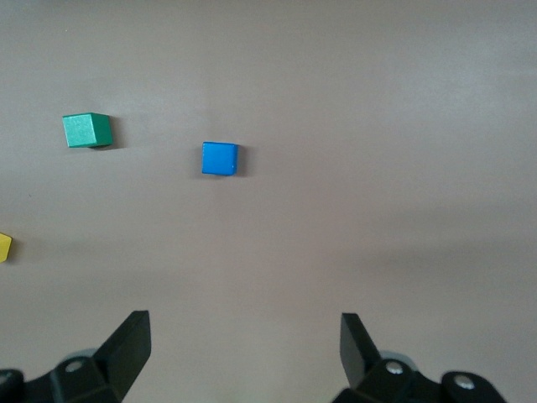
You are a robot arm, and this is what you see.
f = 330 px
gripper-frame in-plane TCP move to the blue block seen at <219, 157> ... 6.5cm left, 9.0cm up
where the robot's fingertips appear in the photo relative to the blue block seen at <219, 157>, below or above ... below
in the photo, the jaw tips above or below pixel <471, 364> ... above
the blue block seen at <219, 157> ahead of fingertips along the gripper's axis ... 35.2cm
